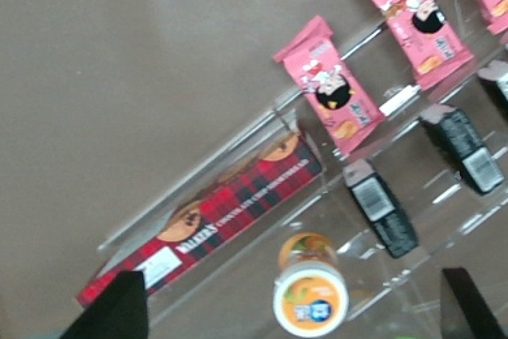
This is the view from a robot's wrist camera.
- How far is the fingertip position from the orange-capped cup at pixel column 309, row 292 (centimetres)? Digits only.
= 23.6
